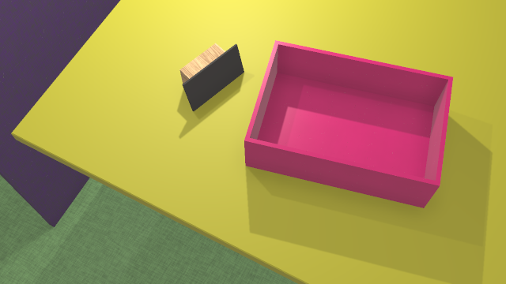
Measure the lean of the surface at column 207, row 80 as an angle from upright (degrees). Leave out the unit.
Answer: 14
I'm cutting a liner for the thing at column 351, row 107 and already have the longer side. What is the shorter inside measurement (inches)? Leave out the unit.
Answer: 8.3
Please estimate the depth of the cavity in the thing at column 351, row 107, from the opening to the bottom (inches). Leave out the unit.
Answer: 3.8
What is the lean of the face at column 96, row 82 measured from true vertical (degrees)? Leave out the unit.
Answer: 90
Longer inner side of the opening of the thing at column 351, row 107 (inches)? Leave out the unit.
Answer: 12.8
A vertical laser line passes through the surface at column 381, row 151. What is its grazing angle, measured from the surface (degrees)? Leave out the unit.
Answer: 90
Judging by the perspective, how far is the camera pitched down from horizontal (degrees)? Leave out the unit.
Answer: 62
